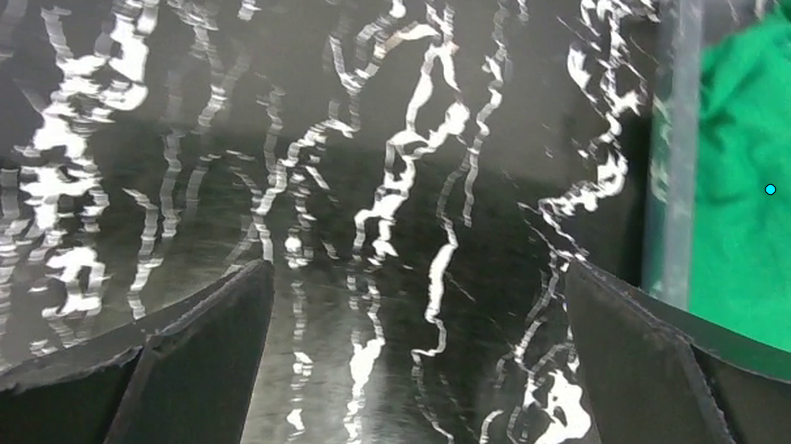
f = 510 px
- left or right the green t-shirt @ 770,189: right
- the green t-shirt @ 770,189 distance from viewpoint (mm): 276
